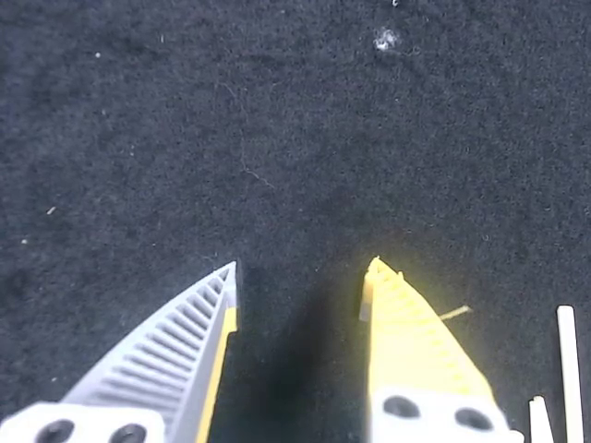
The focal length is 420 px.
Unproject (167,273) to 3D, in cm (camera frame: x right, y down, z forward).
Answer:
(-4.1, 1.7, 13.6)

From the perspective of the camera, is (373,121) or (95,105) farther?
(373,121)

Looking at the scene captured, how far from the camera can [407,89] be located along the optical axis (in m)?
0.160

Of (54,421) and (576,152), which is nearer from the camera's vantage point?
(54,421)

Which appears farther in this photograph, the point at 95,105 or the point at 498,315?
the point at 498,315

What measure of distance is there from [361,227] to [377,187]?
0.054 feet

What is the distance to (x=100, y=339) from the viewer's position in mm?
131

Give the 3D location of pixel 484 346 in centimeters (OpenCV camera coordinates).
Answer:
(8.0, 5.2, 17.7)

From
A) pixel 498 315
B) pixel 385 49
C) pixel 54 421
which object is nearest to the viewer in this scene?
pixel 54 421

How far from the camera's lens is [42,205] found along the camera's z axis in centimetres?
12.4

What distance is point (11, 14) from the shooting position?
0.119 meters

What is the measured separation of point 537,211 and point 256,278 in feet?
0.417

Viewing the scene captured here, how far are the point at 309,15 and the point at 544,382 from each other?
185 millimetres

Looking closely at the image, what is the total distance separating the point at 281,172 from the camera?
0.146 metres

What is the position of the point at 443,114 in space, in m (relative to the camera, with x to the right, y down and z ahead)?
(0.059, -0.043, 0.166)

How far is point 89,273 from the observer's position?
0.129m

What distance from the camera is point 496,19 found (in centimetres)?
17.1

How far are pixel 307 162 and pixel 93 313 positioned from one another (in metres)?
0.085

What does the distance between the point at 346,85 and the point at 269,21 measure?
1.36 inches

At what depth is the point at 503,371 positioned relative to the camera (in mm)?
181

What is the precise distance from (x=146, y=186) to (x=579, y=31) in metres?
0.196

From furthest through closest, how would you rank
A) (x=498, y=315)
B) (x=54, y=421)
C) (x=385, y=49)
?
(x=498, y=315)
(x=385, y=49)
(x=54, y=421)

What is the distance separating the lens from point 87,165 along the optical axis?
0.418 feet
